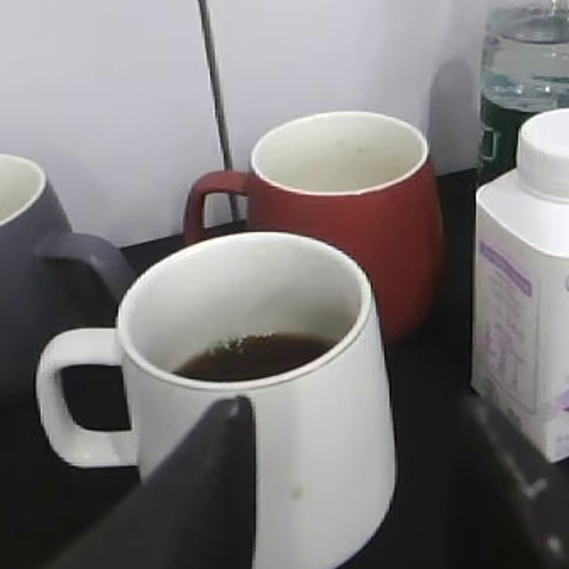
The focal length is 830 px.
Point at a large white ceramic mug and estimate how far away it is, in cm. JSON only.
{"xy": [324, 436], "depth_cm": 23.7}
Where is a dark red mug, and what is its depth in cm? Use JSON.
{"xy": [342, 178], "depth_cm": 38.3}
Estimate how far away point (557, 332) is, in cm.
27.3
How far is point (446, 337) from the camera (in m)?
0.359
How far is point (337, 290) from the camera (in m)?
0.275
